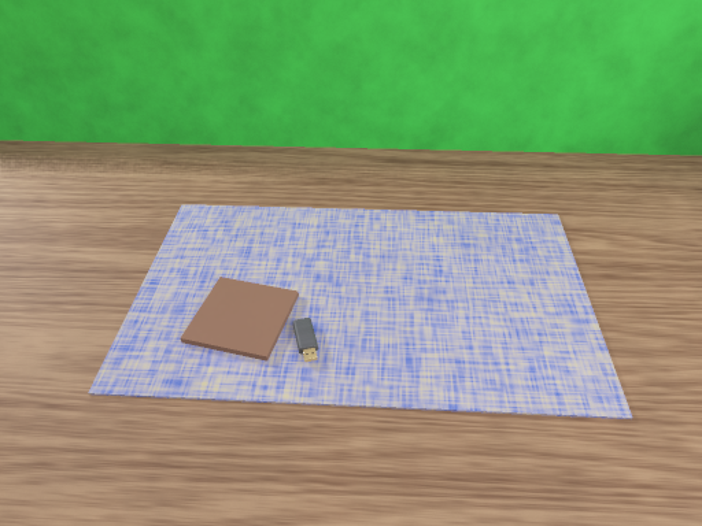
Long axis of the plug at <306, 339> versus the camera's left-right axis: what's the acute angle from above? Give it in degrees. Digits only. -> 76
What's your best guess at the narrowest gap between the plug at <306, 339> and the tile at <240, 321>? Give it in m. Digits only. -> 0.009
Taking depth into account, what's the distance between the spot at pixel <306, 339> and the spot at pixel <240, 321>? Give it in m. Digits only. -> 0.073
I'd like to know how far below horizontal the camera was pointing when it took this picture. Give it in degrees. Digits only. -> 42
